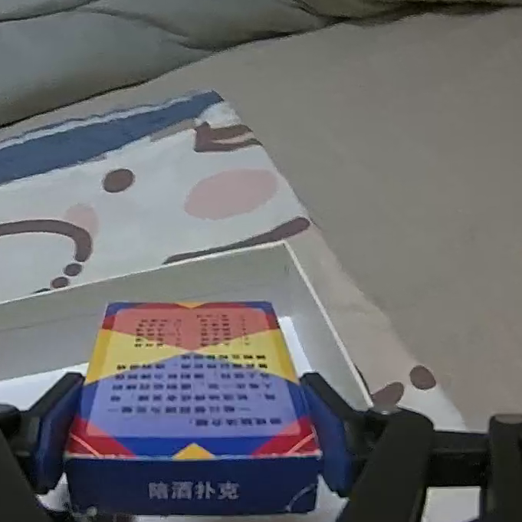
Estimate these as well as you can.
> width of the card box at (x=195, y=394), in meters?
0.050
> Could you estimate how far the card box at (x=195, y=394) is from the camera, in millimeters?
124
